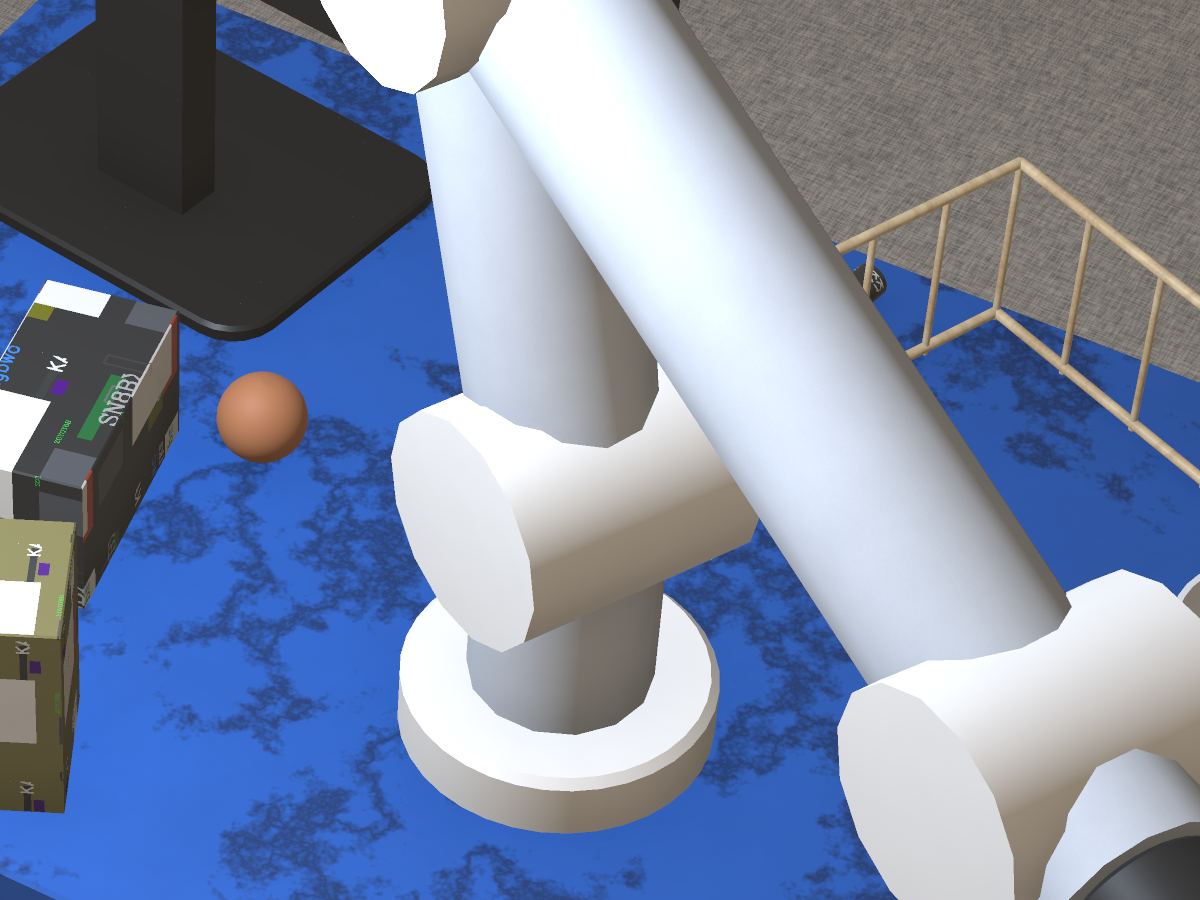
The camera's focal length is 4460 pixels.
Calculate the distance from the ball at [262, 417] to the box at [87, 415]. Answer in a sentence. Taking depth into account, the ball at [262, 417] and the box at [87, 415] are 0.3 ft apart.
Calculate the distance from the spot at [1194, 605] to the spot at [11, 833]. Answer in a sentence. Taking depth into account, the spot at [1194, 605] and the spot at [11, 833] are 1.8 ft apart.
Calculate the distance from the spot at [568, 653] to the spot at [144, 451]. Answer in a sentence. Taking depth into account, the spot at [568, 653] and the spot at [144, 451] are 0.9 ft apart.
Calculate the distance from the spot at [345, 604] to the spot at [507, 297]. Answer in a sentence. Taking depth into account, the spot at [345, 604] and the spot at [507, 297] are 0.9 ft apart.
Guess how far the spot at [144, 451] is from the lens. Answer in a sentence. From the lens, the spot at [144, 451] is about 6.7 ft away.
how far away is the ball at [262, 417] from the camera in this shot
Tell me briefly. The depth of the ball at [262, 417] is 6.8 ft.
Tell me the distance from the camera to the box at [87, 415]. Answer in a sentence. From where the picture was taken, the box at [87, 415] is about 6.6 ft away.
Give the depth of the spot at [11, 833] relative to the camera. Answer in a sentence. The picture puts the spot at [11, 833] at a depth of 6.3 ft.
